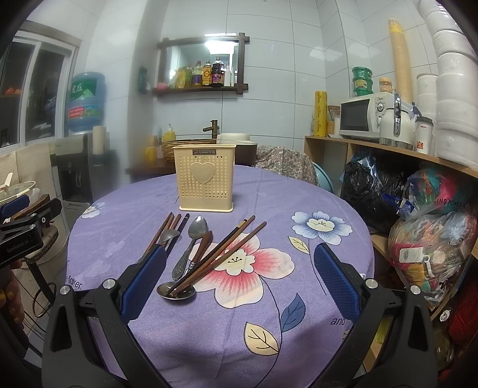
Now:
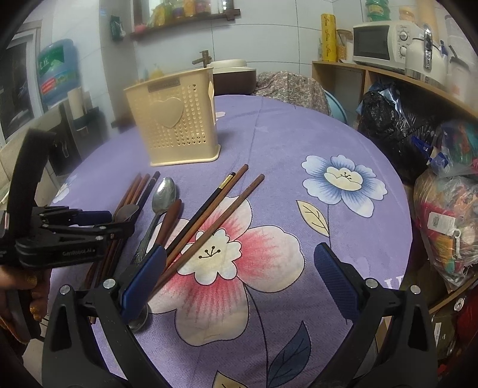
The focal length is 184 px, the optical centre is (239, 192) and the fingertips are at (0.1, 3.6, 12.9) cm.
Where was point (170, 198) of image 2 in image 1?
[204, 228]
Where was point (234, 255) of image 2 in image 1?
[250, 261]
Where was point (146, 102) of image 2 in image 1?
[189, 162]
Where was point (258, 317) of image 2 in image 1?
[269, 291]
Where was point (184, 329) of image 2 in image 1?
[221, 299]
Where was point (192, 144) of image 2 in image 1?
[216, 198]
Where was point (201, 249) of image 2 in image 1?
[229, 258]
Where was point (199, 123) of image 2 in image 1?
[224, 184]
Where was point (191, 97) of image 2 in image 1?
[222, 165]
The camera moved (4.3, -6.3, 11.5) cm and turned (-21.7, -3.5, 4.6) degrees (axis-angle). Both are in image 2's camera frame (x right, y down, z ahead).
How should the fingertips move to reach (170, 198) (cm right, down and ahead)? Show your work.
Same point in image 1: (204, 228)
Lens distortion: small
Corrected for the turn = (204, 228) rotated by (21.7, 3.5, -4.6) degrees = (216, 160)
Shift in x = 216 - 170 = 46 px
Pixels from centre = 216 - 239 = -23 px
Depth = (focal length * move right - pixels from centre * move ahead) / shift = (184 * 4.3 - (-23) * 11.5) / 46 = (791.2 - (-264.5)) / 46 = 1055.7 / 46 = 22.9 cm
Right of the camera: about -9.1 cm
Down from the camera: about 0.7 cm
Offset = (right, down, depth) - fingertips = (-9.1, 0.7, 22.9) - (0.1, 3.6, 12.9) = (-9.2, -2.9, 10.0) cm
Between the fingers? no
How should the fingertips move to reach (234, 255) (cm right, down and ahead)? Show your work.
Same point in image 1: (250, 261)
Lens distortion: small
Corrected for the turn = (250, 261) rotated by (21.7, 3.5, -4.6) degrees = (263, 187)
Shift in y = 187 - 255 = -68 px
Pixels from centre = 187 - 192 = -5 px
Depth = (focal length * move down - pixels from centre * move ahead) / shift = (184 * (-6.3) - (-5) * 11.5) / (-68) = (-1159.2 - (-57.5)) / (-68) = -1101.7 / (-68) = 16.2 cm
Right of the camera: about -0.5 cm
Down from the camera: about 5.8 cm
Offset = (right, down, depth) - fingertips = (-0.5, 5.8, 16.2) - (0.1, 3.6, 12.9) = (-0.6, 2.2, 3.3) cm
Between the fingers? no
